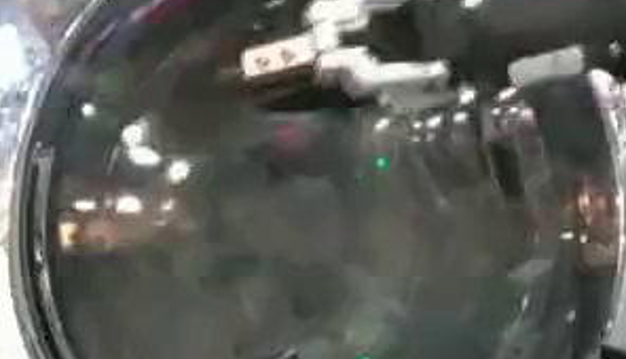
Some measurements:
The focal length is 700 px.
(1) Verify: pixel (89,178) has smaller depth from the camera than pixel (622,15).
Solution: no
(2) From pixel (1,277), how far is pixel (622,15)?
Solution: 34.9 centimetres
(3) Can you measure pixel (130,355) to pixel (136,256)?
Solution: 6.1 centimetres
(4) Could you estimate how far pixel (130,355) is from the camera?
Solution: 45.2 centimetres
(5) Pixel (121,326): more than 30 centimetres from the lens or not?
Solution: yes
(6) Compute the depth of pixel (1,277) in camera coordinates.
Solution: 41.3 centimetres
